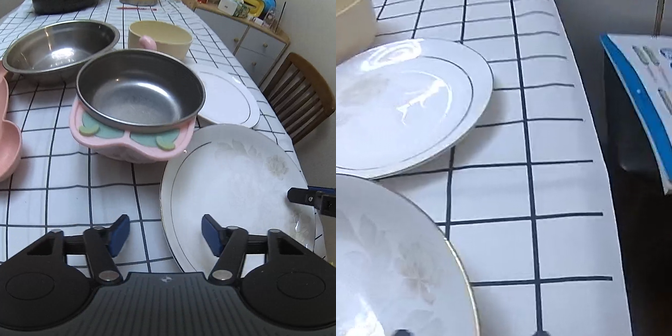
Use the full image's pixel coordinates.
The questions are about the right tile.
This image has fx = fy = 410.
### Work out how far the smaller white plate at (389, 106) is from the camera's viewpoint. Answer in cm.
Roughly 29.2 cm.

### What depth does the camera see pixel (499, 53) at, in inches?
Depth: 12.8 in.

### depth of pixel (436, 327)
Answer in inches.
Roughly 6.5 in from the viewpoint.

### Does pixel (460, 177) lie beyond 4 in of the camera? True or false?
true

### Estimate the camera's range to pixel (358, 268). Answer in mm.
Around 202 mm.

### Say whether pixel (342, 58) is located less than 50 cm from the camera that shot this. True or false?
true

